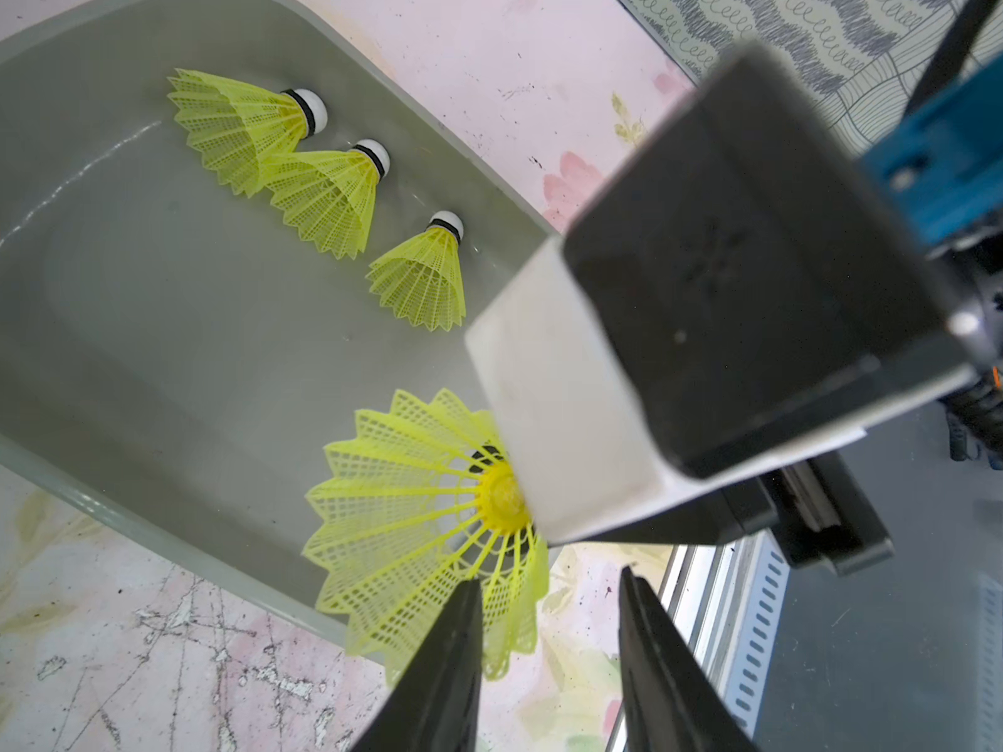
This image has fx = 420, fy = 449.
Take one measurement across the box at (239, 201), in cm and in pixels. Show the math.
True size ≈ 26.5 cm
Opposite edges: (70, 502), (335, 33)
Size in the image = √((335 − 70)² + (502 − 33)²) = 539 px
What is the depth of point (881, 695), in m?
0.43
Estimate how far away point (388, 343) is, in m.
0.29
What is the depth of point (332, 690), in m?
0.24
